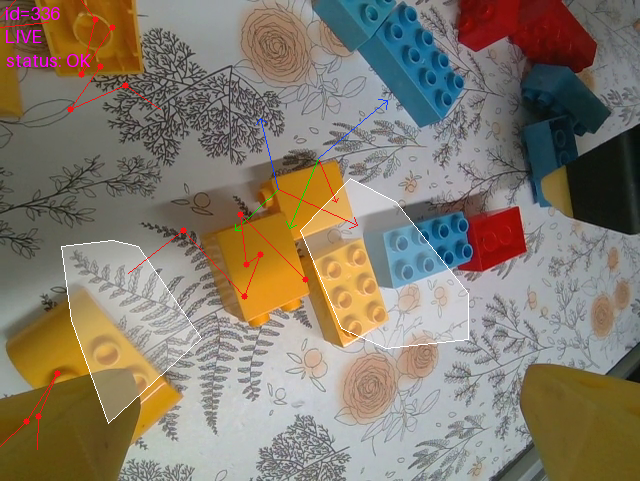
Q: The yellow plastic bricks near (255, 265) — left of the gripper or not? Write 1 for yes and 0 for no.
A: 1
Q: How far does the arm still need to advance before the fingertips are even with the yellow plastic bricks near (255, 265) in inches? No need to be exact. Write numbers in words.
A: three inches
